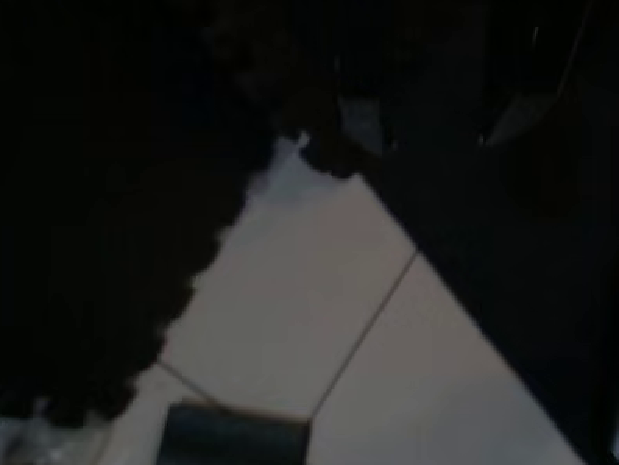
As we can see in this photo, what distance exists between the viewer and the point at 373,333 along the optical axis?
56.6 centimetres

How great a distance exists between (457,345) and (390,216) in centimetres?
13.7

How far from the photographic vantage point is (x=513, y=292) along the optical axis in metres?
0.556

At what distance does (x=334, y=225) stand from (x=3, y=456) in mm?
340

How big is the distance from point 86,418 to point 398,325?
0.284 m

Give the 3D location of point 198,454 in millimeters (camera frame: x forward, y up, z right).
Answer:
(558, -193, -94)

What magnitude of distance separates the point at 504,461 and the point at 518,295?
0.144 metres

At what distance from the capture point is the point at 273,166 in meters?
0.622

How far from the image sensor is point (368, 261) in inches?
22.92

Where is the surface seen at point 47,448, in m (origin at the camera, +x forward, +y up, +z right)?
(0.566, -0.185, -0.223)

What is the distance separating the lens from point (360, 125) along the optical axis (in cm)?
9.8

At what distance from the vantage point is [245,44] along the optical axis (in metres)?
0.459

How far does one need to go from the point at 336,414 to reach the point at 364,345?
0.212ft

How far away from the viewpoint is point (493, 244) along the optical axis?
57.1cm

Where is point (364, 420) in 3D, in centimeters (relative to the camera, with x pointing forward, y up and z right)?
(54.9, -16.5, 4.9)

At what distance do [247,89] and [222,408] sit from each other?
0.286 meters

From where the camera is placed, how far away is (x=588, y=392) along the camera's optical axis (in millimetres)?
520

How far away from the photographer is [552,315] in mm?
544
